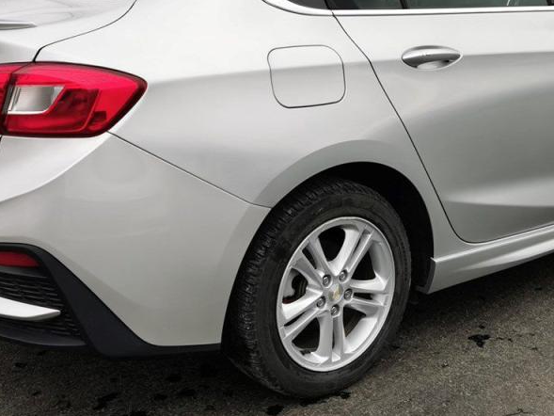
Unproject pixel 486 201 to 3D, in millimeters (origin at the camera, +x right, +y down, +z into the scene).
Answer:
(721, -22, 3411)

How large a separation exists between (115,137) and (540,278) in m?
2.23

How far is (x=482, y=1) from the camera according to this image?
11.3 feet

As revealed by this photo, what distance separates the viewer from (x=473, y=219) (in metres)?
3.40

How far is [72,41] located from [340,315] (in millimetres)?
1189

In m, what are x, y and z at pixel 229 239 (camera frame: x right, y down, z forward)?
(-0.13, 0.09, 2.76)

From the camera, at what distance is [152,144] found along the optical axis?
2608 millimetres

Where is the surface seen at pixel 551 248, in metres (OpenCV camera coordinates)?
(1.02, 0.15, 3.68)

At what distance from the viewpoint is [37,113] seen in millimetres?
2587

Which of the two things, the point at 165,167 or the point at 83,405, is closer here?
the point at 165,167

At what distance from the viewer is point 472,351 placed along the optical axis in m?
3.52

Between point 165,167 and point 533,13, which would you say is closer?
point 165,167

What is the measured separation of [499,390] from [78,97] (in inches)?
65.1

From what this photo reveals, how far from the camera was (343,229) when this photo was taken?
3.11m

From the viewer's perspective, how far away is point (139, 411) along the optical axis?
3.18 metres

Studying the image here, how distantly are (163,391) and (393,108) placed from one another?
1.19 m

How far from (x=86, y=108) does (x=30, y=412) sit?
1115 millimetres

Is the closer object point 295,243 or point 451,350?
point 295,243

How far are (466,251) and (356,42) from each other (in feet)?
2.86

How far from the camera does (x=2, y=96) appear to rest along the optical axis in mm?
2624

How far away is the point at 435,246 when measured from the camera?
10.9 ft
